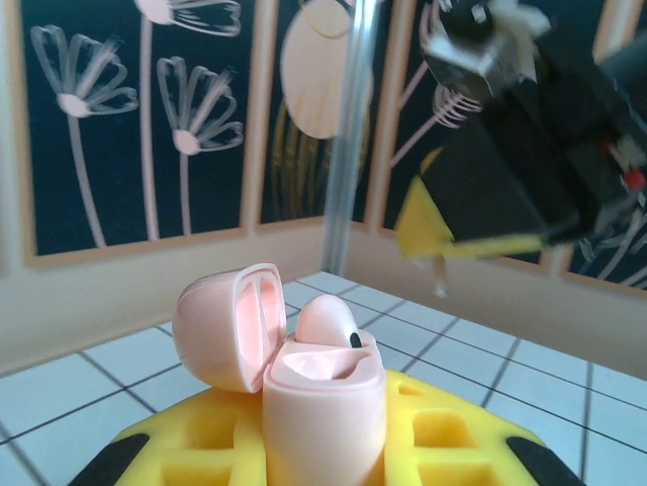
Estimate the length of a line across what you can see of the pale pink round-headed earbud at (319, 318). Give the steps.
Real size ≈ 1.2 cm
Edge pixels: (298, 316), (355, 323)
Apparent size = √((355 - 298)² + (323 - 316)²) = 57 px
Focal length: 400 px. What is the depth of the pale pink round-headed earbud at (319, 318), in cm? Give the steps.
Depth = focal length × real size / apparent size = 400 × 1.2 / 57 = 8.4 cm
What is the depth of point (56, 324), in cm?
47.0
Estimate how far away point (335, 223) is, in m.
0.891
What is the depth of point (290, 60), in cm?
68.4
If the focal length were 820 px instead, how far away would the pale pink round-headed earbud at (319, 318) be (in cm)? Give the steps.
Depth = focal length × real size / apparent size = 820 × 1.2 / 57 = 17.3 cm
